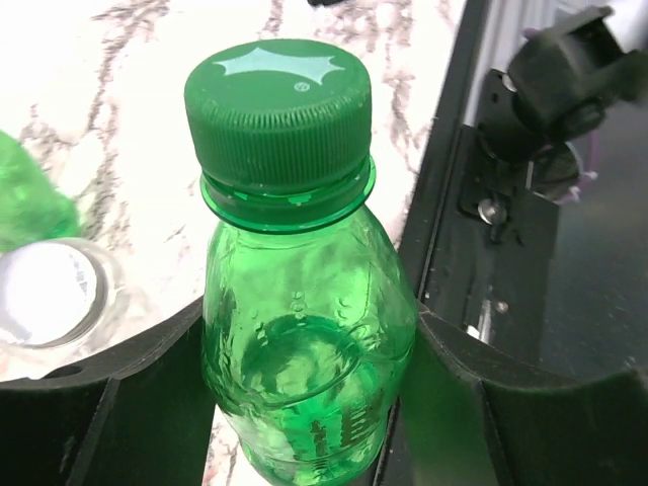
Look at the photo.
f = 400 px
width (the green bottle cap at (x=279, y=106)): 2.9 centimetres.
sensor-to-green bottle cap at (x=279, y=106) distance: 5.7 centimetres.
